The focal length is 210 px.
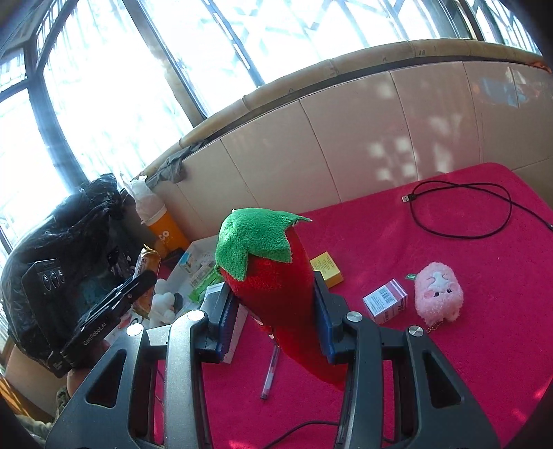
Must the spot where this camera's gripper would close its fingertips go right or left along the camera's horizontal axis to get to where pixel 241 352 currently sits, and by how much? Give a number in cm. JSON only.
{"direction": "left", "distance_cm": 5.0}

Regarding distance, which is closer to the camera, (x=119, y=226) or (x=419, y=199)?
(x=419, y=199)

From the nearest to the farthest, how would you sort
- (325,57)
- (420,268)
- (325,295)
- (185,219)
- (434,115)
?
(325,295) → (420,268) → (434,115) → (325,57) → (185,219)

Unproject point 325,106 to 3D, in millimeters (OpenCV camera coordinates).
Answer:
(102, -234, 364)

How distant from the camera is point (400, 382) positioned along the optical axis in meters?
0.052

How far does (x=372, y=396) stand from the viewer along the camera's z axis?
0.130 feet

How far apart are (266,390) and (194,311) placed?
0.731 ft

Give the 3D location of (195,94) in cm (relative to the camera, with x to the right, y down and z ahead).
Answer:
(-23.2, -39.0, 51.5)

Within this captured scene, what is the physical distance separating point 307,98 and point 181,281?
0.527 metres

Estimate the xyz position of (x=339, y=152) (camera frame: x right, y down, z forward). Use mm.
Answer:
(138, -153, 415)

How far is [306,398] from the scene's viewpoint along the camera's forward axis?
0.187 m

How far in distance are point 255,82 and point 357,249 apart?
19.91 inches

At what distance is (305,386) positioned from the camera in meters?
0.203

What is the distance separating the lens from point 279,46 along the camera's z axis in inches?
18.50

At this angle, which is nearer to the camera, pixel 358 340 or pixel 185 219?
pixel 358 340

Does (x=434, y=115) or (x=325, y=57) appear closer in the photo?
(x=434, y=115)

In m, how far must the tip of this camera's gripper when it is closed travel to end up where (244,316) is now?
0.243

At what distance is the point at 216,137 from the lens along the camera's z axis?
1.592ft

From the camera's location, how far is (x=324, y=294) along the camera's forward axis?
9.2 centimetres

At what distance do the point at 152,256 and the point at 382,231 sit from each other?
0.356 m

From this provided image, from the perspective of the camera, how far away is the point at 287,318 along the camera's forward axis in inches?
3.61

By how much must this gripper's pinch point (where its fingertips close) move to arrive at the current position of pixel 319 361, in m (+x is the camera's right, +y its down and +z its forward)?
(0.023, 0.035, -0.035)

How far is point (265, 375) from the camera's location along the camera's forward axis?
0.774ft

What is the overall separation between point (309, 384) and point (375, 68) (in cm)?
55.9

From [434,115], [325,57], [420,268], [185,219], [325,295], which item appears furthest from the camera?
[185,219]

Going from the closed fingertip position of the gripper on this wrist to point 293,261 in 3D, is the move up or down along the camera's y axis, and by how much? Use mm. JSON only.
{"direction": "up", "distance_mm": 21}

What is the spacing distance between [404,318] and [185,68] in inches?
31.87
